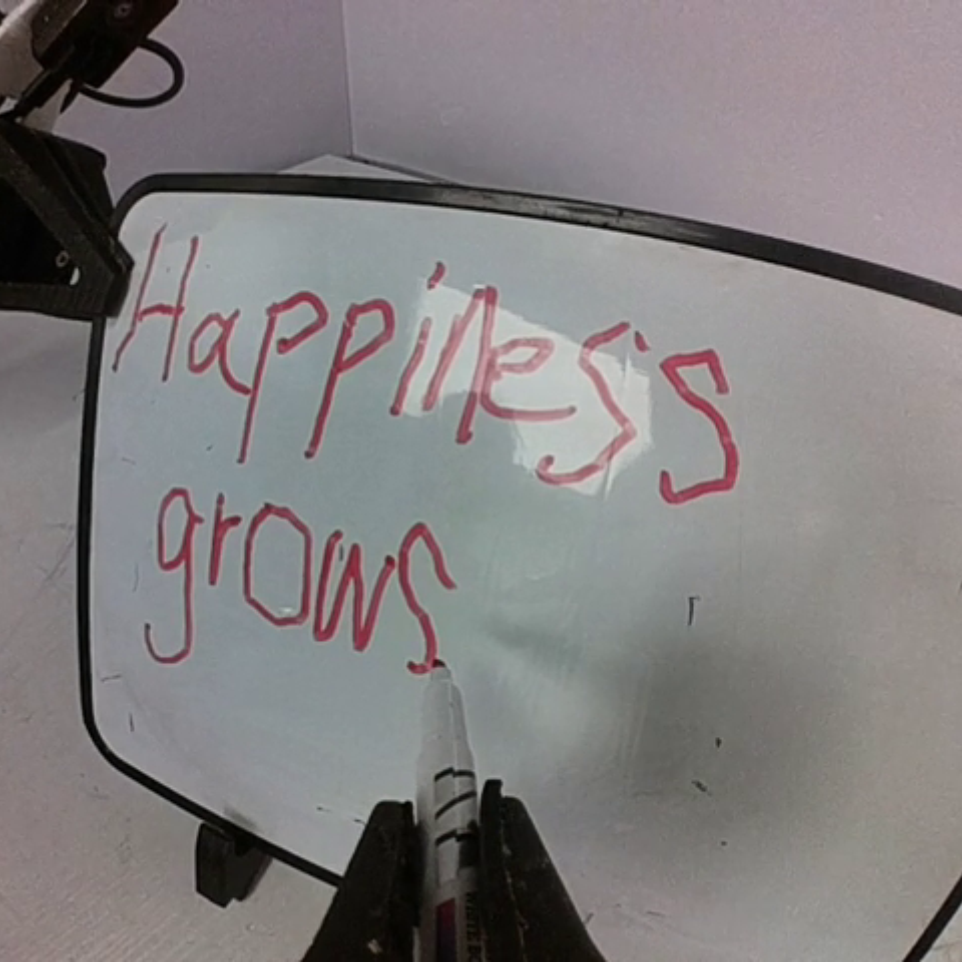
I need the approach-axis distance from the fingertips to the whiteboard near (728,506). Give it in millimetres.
64 mm ahead.

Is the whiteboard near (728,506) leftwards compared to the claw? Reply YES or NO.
NO.

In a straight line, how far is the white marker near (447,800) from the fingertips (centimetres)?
Looks like 0.9 cm.

